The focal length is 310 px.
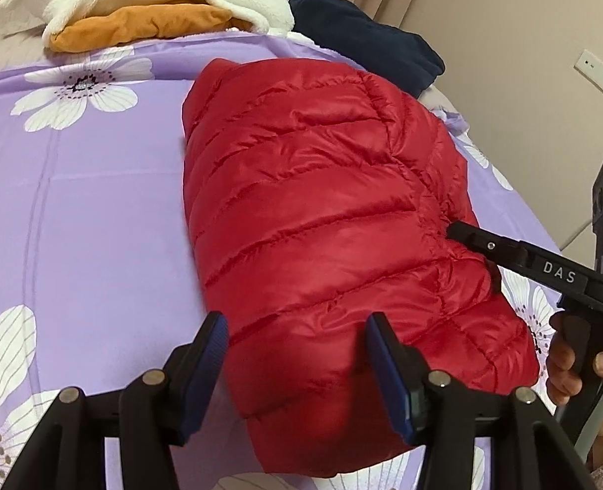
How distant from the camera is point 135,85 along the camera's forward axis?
36.1 cm

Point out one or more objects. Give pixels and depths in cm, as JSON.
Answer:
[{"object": "bed", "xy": [51, 225], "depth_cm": 19.5}]

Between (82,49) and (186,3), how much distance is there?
0.655 ft

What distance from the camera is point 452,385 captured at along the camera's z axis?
0.232 feet

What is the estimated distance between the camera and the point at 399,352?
0.090 m

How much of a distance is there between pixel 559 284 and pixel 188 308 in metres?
0.246

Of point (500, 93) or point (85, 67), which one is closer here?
point (85, 67)

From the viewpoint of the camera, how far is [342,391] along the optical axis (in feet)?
0.372

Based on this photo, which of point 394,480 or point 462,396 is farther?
point 394,480

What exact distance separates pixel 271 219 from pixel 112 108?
322mm

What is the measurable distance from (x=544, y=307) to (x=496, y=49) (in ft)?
3.722

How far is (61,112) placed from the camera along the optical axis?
0.274 m

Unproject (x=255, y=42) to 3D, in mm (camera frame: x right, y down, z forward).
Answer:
(-79, -344, 438)

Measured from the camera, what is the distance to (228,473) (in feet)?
0.475

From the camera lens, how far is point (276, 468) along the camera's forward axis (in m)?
0.121

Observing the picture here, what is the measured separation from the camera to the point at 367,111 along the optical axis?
6.82 inches

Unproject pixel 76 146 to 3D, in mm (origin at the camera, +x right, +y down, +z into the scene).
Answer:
(-240, -105, 252)

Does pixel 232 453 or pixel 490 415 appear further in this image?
pixel 232 453
